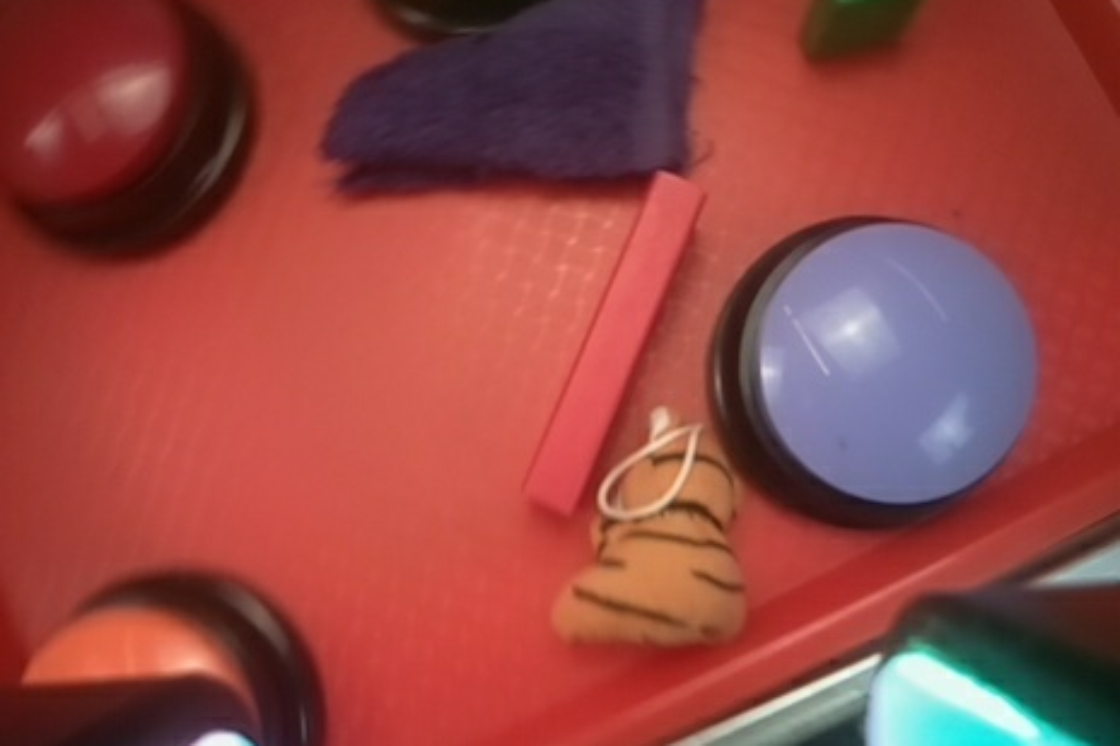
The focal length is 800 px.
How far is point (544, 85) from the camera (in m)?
0.22
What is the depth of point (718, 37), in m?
0.24
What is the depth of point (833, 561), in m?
0.22
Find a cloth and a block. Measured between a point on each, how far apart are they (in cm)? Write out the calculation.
Cloth: pixel (534, 88), depth ≈ 22.0 cm
Block: pixel (614, 344), depth ≈ 20.8 cm
Gap in the image plane ≈ 7.6 cm
Depth gap = 22.0 - 20.8 = 1.2 cm
Total distance = √(gap in the image plane² + depth gap²) = √(7.6² + 1.2²) = 7.7 cm
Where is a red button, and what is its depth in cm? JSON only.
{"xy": [102, 100], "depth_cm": 21.5}
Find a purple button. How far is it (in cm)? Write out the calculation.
Position in the image: (879, 363)
Opposite edges: (727, 442), (1016, 297)
Apparent span = √((1016 - 727)² + (442 - 297)²) = 323 px
Actual span ≈ 8.0 cm
Depth = focal length · actual span / apparent span = 800 · 8.0 / 323 = 19.8 cm
